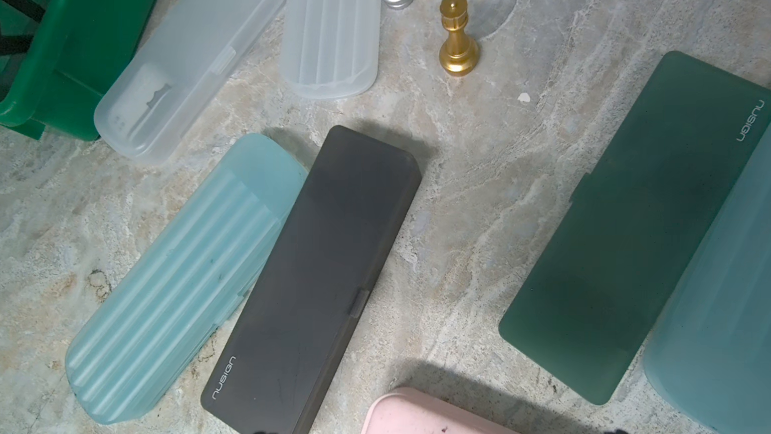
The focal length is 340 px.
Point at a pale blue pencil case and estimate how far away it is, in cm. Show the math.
Position in the image: (187, 284)
Opposite edges: (146, 249), (227, 316)
Span in the image = sqrt((227 - 146)**2 + (316 - 249)**2) = 105 px
Physical span ~ 8.2 cm
Distance = focal length * physical span / span in the image = 340 * 8.2 / 105 = 26.6 cm
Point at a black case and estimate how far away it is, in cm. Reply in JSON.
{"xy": [277, 365], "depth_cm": 21.5}
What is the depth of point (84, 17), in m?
0.28
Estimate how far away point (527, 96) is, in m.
0.24
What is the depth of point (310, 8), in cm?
27.4
